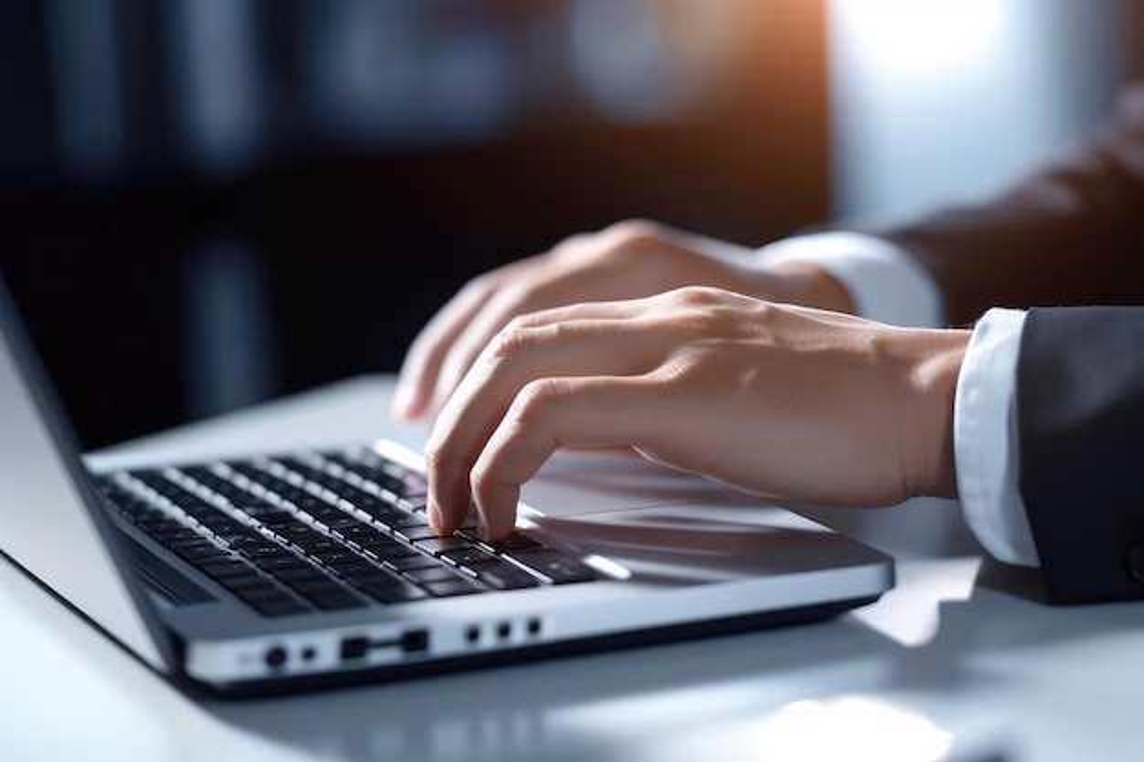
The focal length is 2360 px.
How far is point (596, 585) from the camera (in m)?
0.707
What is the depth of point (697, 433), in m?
0.770
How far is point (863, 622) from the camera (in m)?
0.741
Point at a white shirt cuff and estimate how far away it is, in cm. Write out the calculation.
Position in the image: (993, 439)
Edge pixels: (985, 313), (1000, 560)
Apparent size = √((1000 - 985)² + (560 - 313)²) = 247 px
Real size ≈ 8.3 cm
Depth = focal length · real size / apparent size = 2360 · 8.3 / 247 = 79.3 cm
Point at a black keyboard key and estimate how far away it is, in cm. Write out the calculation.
Position in the image: (552, 567)
Edge pixels: (508, 554), (594, 578)
Apparent size = √((594 - 508)² + (578 - 554)²) = 89 px
Real size ≈ 2.7 cm
Depth = focal length · real size / apparent size = 2360 · 2.7 / 89 = 71.6 cm
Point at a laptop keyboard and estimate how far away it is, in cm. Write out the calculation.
Position in the image: (322, 534)
Edge pixels: (103, 490), (593, 578)
Apparent size = √((593 - 103)² + (578 - 490)²) = 498 px
Real size ≈ 16.5 cm
Depth = focal length · real size / apparent size = 2360 · 16.5 / 498 = 78.2 cm
